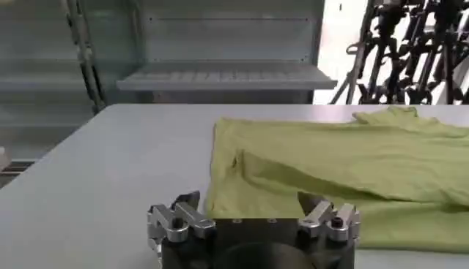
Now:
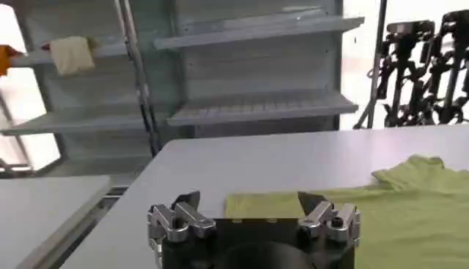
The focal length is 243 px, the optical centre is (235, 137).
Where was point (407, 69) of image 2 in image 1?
[388, 46]
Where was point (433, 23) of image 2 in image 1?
out of view
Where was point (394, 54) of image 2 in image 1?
[377, 29]
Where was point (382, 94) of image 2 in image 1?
[358, 73]
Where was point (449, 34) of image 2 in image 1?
[432, 13]
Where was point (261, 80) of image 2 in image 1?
[232, 46]
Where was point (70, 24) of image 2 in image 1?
out of view
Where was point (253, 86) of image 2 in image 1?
[223, 53]
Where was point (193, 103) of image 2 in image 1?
[152, 66]
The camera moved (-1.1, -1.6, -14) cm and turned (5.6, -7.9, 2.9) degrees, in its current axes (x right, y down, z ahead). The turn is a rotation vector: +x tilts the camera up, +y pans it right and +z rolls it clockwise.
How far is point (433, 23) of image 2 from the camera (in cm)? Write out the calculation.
Same point in image 1: out of view, so can't triangulate
Depth ≈ 98.0 cm
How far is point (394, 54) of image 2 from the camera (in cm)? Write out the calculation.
Same point in image 1: (377, 29)
Lens distortion: small
With the camera's turn undone = (377, 29) rotated by (-5.6, 7.9, -2.9) degrees = (413, 40)
Parallax in x = 413 - 394 = 19 px
Pixels from centre = 413 - 235 = 178 px
Depth = (focal length · move right - pixels from centre · move ahead) / parallax = (243 · (-1.1) - 178 · (-14)) / 19 = (-267.3 - (-2492)) / 19 = 2224.7 / 19 = 117.1 cm
